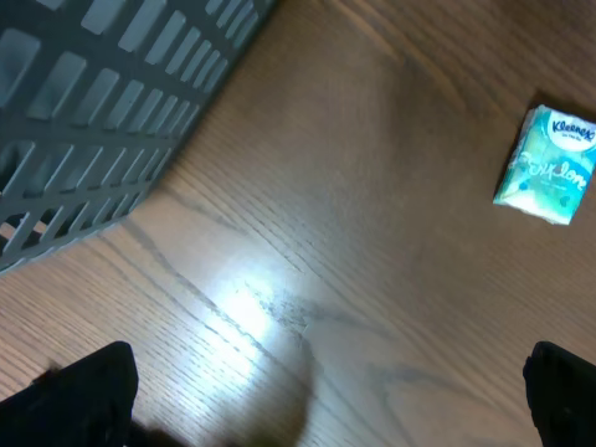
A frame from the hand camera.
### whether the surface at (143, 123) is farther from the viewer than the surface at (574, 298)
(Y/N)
N

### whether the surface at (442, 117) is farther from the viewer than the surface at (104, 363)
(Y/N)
Y

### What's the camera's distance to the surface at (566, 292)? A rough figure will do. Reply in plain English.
The estimated depth of the surface at (566, 292) from the camera is 305 mm.

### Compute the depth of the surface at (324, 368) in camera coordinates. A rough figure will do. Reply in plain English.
The surface at (324, 368) lies at roughly 339 mm from the camera.

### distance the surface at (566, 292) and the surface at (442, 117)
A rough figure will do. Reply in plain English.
The distance from the surface at (566, 292) to the surface at (442, 117) is 172 mm.

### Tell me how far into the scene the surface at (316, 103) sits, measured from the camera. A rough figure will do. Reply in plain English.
The depth at the surface at (316, 103) is 319 mm.

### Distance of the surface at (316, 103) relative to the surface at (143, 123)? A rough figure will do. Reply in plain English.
The distance from the surface at (143, 123) to the surface at (316, 103) is 137 mm.

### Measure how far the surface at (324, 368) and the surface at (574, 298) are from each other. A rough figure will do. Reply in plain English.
The distance from the surface at (324, 368) to the surface at (574, 298) is 210 mm.

